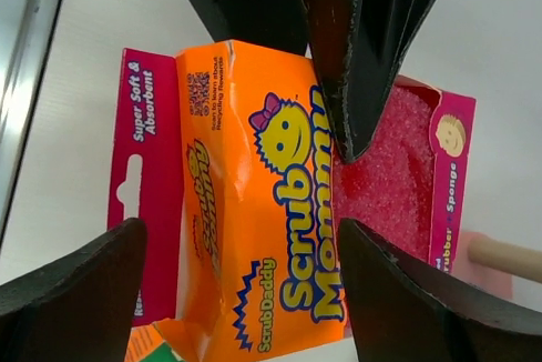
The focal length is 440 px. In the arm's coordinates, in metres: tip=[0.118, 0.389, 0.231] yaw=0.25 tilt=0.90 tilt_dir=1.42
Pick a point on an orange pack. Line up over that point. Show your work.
Orange pack: pixel (265, 289)
Going straight down, the gripper lands at: (240, 223)
Error right in the picture ≈ 0.000 m
Error up in the picture ≈ -0.017 m
Picture right, in the arm's axes = (cos(yaw), sin(yaw)) = (cos(0.25), sin(0.25)) = (0.969, 0.247)
Picture up, in the arm's axes = (-sin(yaw), cos(yaw)) = (-0.247, 0.969)
Move = error right · picture right + error up · picture up = 0.000 · (0.969, 0.247) + (-0.017) · (-0.247, 0.969) = (0.004, -0.016) m
Target = tip + move = (0.118, 0.389) + (0.004, -0.016) = (0.122, 0.373) m
Distance to move = √(0.004² + (-0.016)²) = 0.016 m
Lined up to begin with (within 0.02 m)? 0.016 < 0.02, so yes
